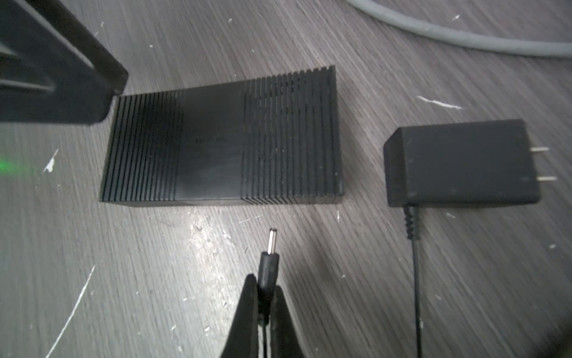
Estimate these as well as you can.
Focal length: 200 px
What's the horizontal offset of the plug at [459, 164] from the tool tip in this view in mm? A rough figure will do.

right: 82

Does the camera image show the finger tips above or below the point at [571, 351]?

above

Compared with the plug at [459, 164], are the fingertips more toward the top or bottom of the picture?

bottom

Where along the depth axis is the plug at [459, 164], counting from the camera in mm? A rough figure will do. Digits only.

87

